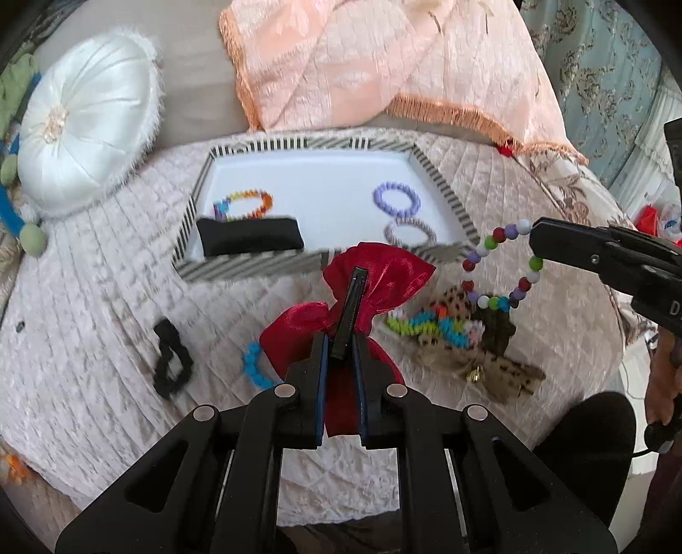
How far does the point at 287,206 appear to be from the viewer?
313 millimetres

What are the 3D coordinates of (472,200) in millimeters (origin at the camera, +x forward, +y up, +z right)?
(375, 129, 220)

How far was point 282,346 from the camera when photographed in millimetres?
128

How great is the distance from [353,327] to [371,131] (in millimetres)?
491

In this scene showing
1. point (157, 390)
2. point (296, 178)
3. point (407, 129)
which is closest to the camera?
point (157, 390)

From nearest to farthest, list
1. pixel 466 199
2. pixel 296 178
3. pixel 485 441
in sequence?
pixel 485 441 < pixel 296 178 < pixel 466 199

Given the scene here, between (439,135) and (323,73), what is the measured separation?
11.83 inches

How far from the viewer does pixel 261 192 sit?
323 millimetres

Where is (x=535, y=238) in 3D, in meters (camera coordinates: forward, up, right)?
(0.111, 0.022, 0.107)

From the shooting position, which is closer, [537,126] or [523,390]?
[523,390]

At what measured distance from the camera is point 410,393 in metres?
0.077

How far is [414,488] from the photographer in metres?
0.044

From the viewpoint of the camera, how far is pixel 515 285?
279 millimetres

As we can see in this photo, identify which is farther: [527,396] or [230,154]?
[230,154]

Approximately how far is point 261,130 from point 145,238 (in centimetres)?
32.5

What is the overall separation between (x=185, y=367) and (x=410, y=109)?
576mm

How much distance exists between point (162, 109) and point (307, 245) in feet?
1.264

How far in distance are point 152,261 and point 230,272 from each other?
0.393 ft

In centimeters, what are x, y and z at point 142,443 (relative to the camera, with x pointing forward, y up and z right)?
(14.9, -14.5, -17.3)

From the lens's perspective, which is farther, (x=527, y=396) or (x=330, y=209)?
(x=330, y=209)

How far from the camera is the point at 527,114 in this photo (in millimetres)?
477

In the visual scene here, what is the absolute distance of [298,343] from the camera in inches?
4.97

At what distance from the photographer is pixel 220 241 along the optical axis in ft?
0.749
